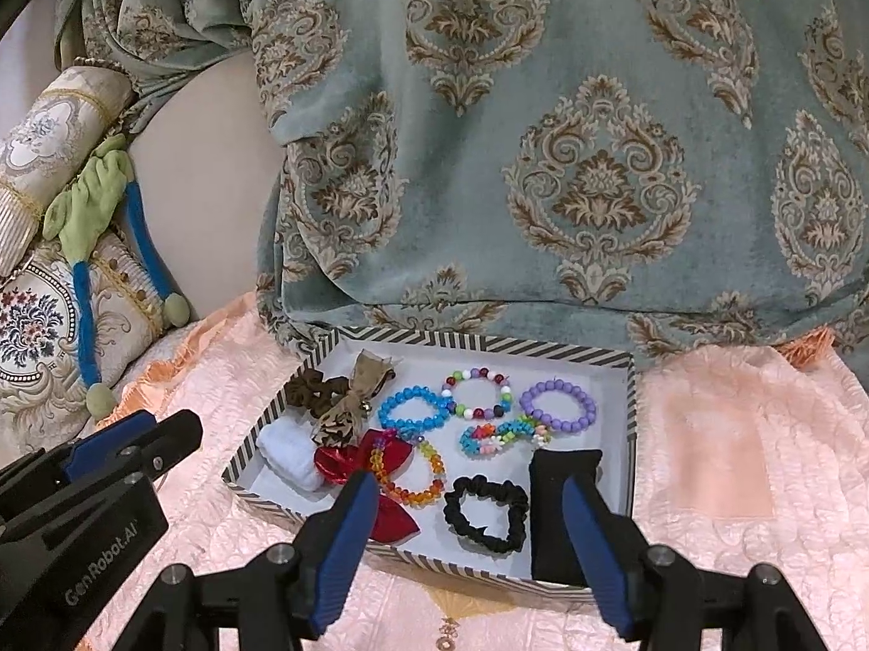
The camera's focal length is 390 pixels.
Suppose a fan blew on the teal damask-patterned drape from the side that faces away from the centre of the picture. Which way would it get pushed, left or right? left
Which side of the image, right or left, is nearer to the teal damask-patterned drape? right
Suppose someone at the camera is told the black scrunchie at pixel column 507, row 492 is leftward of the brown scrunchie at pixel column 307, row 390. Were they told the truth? no
